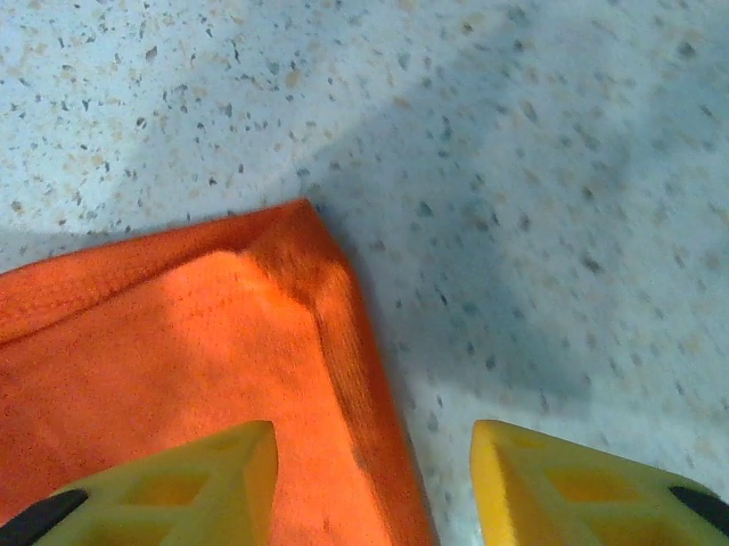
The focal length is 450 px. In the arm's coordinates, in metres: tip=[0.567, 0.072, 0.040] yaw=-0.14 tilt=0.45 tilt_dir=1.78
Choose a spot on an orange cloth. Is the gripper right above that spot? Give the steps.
Orange cloth: pixel (155, 341)
Going straight down, the gripper lands at: (383, 416)
Error right in the picture ≈ -0.063 m
Error up in the picture ≈ 0.016 m
Picture right, in the arm's axes = (cos(yaw), sin(yaw)) = (cos(-0.14), sin(-0.14)) = (0.990, -0.140)
Picture up, in the arm's axes = (-sin(yaw), cos(yaw)) = (0.140, 0.990)
Move = error right × picture right + error up × picture up = -0.063 × (0.990, -0.140) + 0.016 × (0.140, 0.990) = (-0.060, 0.025) m
New position = tip + move = (0.567, 0.072) + (-0.060, 0.025) = (0.507, 0.097) m
Distance to move = √((-0.060)² + 0.025²) = 0.065 m
Lined up (within 0.02 m)? 0.065 ≥ 0.02, so no
